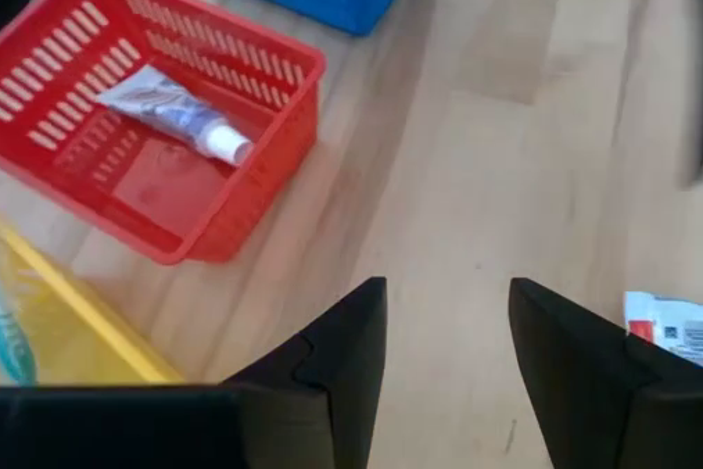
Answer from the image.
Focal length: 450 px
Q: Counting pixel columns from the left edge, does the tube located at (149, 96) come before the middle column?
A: yes
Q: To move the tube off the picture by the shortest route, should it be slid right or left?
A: left
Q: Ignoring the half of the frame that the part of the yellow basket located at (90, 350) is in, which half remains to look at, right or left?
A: right
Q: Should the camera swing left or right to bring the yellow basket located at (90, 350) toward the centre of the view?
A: left
